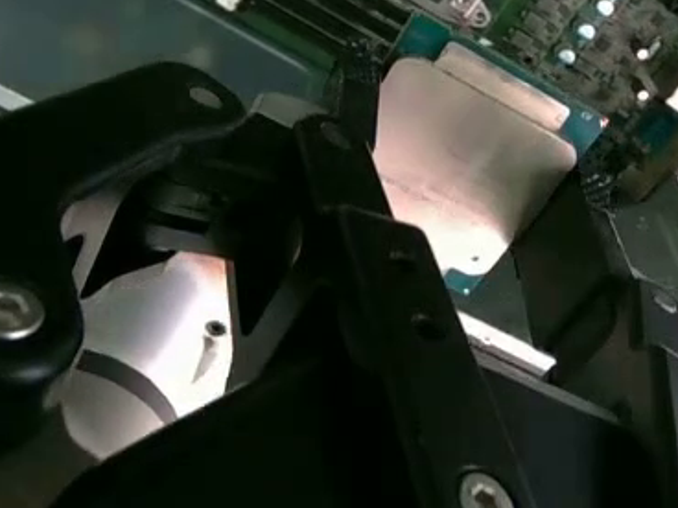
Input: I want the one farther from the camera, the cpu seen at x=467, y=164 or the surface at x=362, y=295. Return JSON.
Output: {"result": "cpu seen at x=467, y=164"}
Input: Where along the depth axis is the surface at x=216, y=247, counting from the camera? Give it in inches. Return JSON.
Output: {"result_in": 4.3}
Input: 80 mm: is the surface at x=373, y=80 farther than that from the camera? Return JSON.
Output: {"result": true}
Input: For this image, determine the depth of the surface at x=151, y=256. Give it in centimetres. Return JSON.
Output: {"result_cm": 10.6}
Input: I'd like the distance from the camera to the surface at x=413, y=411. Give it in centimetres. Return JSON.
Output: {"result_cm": 6.8}
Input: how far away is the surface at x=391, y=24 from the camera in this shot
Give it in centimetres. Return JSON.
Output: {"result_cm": 34.3}
